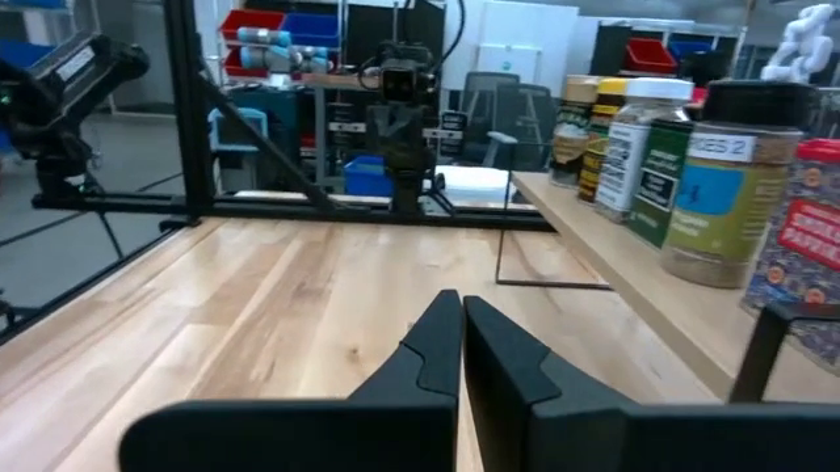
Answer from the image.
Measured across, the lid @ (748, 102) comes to 0.8 in.
